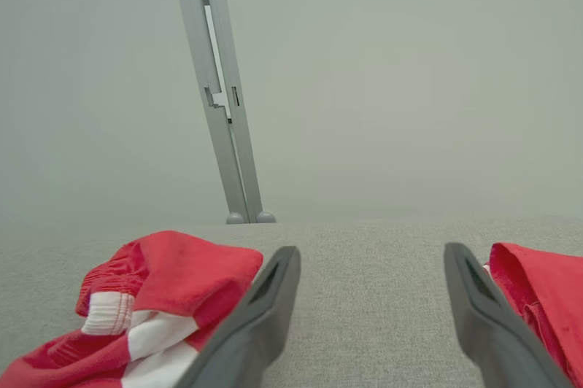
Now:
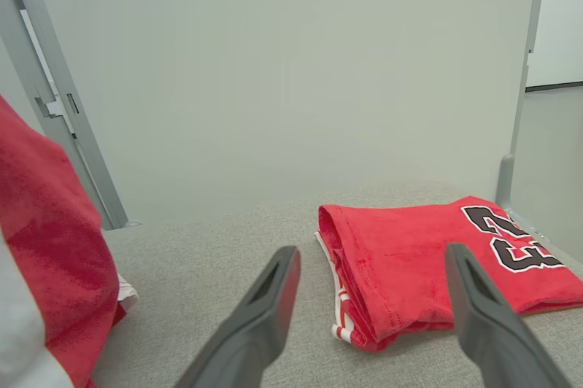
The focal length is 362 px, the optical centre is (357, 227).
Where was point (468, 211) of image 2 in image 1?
out of view
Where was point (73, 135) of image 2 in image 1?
[229, 120]
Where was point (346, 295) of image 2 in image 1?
hidden
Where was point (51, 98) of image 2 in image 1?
[217, 89]
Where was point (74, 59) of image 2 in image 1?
[242, 55]
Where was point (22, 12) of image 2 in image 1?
[206, 8]
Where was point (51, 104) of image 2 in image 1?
[217, 95]
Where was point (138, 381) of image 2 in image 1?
out of view
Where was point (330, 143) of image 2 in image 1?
[468, 160]
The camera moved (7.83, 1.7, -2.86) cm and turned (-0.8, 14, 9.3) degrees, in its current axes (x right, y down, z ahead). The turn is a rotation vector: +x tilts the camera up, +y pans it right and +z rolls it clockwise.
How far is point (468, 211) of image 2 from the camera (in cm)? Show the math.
Match in image 1: out of view, so can't triangulate
Estimated depth ≈ 37.1 cm
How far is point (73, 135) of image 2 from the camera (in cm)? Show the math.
Match in image 1: (229, 120)
Lens distortion: too large to triangulate
Estimated depth ≈ 65.5 cm
